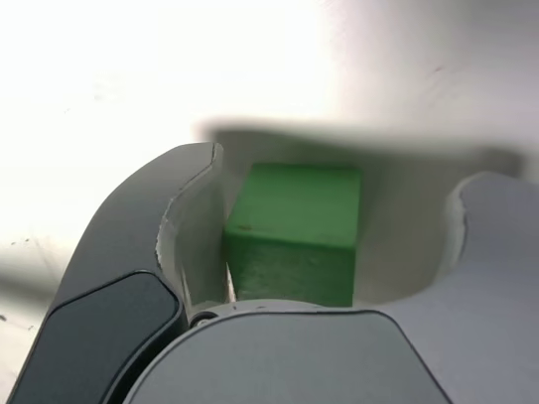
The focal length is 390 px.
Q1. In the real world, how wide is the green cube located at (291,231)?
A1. 4 centimeters

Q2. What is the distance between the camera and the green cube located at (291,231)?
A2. 11 centimeters

